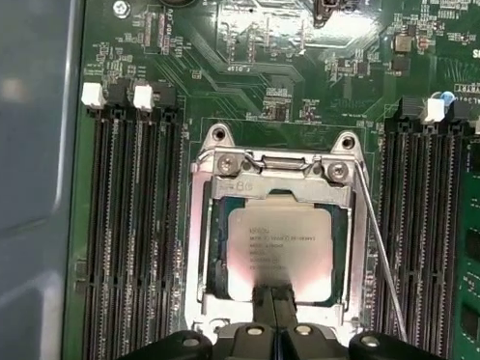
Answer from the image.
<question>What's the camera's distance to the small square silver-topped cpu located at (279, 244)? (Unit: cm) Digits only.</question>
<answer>15.3</answer>
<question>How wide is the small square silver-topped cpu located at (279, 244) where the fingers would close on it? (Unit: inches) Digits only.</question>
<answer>1.7</answer>
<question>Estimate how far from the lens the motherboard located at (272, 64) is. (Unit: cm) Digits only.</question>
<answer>16.7</answer>
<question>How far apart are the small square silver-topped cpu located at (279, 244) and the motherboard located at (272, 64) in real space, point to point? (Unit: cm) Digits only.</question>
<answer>7.6</answer>
